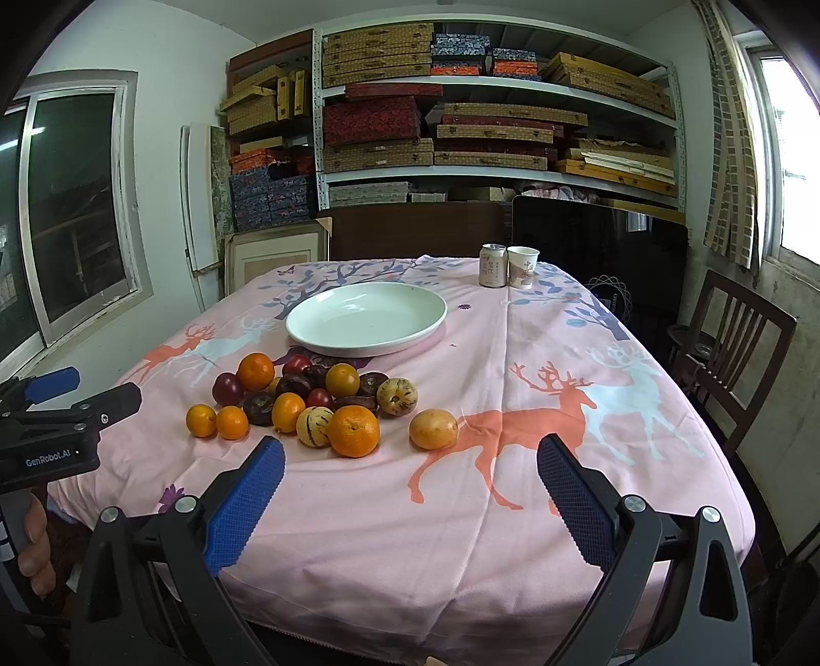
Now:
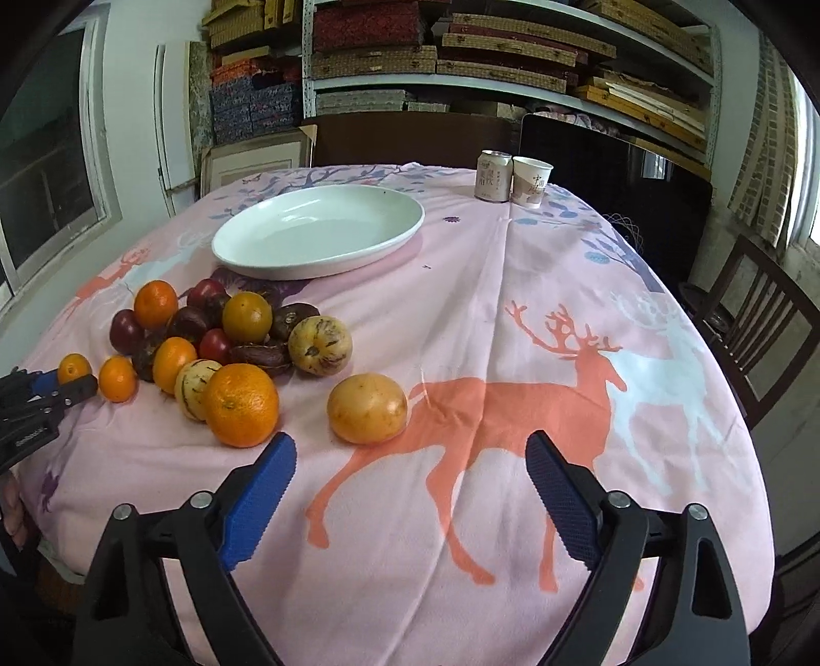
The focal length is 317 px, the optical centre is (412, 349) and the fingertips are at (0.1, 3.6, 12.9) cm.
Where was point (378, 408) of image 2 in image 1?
[444, 425]
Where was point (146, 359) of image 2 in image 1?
[258, 409]
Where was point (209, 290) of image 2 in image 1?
[301, 363]
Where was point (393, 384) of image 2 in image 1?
[449, 413]
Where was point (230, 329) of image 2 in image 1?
[333, 387]
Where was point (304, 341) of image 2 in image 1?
[390, 393]
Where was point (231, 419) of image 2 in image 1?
[355, 436]
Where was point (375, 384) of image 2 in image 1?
[439, 413]
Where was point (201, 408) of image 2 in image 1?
[321, 436]
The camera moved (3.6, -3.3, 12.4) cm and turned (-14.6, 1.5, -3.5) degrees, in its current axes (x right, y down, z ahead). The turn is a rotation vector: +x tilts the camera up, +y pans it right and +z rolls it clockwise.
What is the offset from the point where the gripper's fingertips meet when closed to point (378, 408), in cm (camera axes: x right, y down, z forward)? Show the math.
Match in image 1: (444, 425)
Lens distortion: small
Without the rotation = (444, 425) rotated by (14.6, -1.5, 3.5) degrees = (433, 344)
Disparity in y = 344 - 408 = -64 px
Pixels from centre = 344 - 349 = -5 px
Depth = (focal length * move down - pixels from centre * move ahead) / disparity = (317 * (-3.3) - (-5) * 12.4) / (-64) = (-1046.1 - (-62)) / (-64) = -984.1 / (-64) = 15.4 cm
Right of the camera = (x - centre x) * depth / focal length = (378 - 412) * 15.4 / 317 = -1.7 cm
Down from the camera = (y - centre y) * depth / focal length = (408 - 349) * 15.4 / 317 = 2.9 cm
Offset = (right, down, depth) - fingertips = (-1.7, 2.9, 15.4) - (0.1, 3.6, 12.9) = (-1.8, -0.7, 2.5) cm
Between the fingers? no
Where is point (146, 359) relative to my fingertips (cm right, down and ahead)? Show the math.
Match in image 1: (258, 409)
Lens distortion: too large to triangulate
Depth by eye ≈ 18.4 cm
Right of the camera ≈ -21.0 cm
Down from the camera ≈ 0.8 cm
Offset = (right, down, depth) - fingertips = (-21.0, 0.8, 18.4) - (0.1, 3.6, 12.9) = (-21.1, -2.8, 5.5) cm
Between the fingers? no
